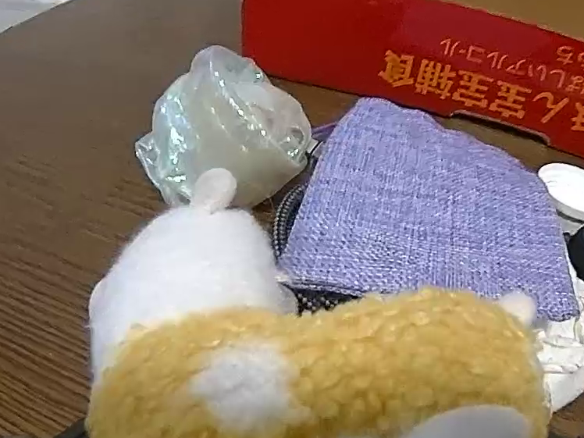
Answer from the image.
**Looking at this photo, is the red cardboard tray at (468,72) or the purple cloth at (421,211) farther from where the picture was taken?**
the red cardboard tray

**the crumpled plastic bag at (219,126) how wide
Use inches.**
approx. 2.4in

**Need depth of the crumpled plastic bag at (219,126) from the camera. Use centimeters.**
approx. 20.8cm

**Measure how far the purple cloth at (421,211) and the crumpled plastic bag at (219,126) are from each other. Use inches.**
approx. 3.1in

